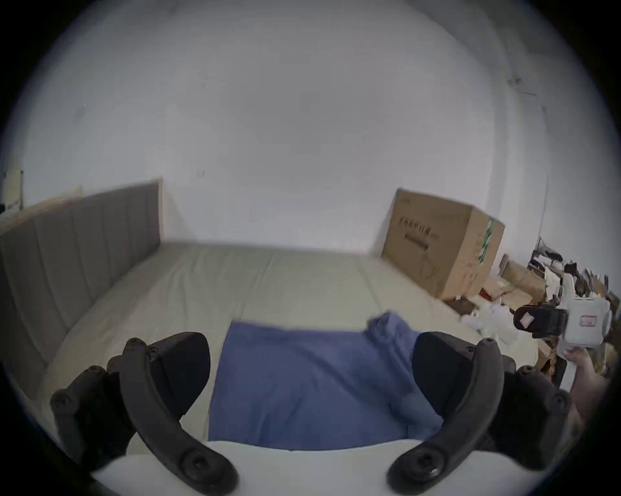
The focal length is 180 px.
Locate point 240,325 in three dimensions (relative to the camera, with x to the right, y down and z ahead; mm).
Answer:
(-202, 223, 478)

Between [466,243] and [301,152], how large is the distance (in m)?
0.995

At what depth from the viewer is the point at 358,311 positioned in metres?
0.637

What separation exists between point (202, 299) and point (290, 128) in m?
0.953

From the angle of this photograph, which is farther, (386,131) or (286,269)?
(386,131)

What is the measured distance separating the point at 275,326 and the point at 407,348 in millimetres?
409

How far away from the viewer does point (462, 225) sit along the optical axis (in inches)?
26.44

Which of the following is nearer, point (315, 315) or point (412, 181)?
point (315, 315)

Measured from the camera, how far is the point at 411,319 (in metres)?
0.613

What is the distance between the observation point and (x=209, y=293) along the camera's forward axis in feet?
1.936

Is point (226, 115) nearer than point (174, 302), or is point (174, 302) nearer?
point (174, 302)

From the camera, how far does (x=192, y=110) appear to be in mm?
707

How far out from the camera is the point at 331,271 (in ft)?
3.059

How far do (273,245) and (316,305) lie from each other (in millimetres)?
582

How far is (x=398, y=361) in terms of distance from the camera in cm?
41.6

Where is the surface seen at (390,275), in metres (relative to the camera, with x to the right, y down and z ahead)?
(0.460, 0.154, 0.987)

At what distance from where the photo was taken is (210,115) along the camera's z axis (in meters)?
0.752

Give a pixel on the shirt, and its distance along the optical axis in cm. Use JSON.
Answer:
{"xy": [301, 380], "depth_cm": 34.9}
